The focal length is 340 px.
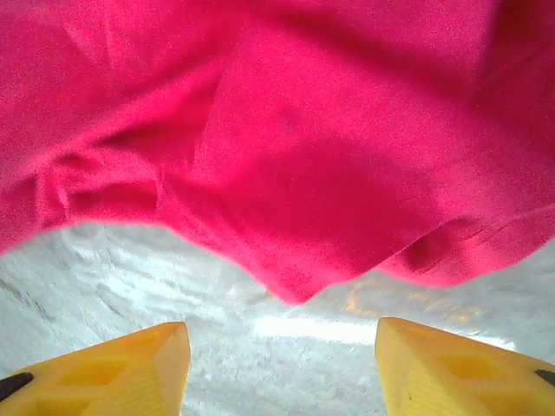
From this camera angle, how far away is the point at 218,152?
0.509 feet

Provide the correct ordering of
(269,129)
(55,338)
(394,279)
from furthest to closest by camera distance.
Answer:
1. (55,338)
2. (394,279)
3. (269,129)

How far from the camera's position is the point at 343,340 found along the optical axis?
0.591ft

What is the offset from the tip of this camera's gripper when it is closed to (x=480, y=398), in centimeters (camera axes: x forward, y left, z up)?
(-3.6, -3.4, 0.3)

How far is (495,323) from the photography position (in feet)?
0.483

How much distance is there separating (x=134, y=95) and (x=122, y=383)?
6.54 inches

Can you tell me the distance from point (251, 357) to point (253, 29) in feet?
0.589

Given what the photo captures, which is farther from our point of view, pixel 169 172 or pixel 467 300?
pixel 169 172

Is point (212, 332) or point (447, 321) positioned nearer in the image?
point (447, 321)

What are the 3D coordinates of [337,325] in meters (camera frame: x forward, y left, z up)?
(0.181, -0.032, -0.063)

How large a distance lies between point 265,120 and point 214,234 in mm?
61

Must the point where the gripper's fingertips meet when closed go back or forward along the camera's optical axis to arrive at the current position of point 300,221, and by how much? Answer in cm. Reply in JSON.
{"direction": "forward", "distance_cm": 5.3}

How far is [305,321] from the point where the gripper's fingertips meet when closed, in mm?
101

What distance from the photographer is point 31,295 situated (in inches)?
12.28

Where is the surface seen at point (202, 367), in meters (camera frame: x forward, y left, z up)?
(0.227, 0.051, -0.107)

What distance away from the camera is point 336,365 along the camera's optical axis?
184 millimetres

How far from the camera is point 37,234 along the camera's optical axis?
0.958ft

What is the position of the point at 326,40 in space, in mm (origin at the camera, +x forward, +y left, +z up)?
(121, -17, 60)

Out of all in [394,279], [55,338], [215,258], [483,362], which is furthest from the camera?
[55,338]

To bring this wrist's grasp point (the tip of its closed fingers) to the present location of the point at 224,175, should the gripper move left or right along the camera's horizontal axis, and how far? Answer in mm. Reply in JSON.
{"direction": "left", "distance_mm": 27}

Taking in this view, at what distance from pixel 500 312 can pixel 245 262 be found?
0.116 metres

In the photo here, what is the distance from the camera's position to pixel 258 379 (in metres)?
0.208

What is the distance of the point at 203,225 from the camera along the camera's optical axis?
0.168m

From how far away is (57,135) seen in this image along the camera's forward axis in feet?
0.721

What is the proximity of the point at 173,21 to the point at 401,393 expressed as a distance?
0.605 ft

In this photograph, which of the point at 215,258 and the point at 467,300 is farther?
the point at 215,258

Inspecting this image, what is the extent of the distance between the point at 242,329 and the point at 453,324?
118 mm
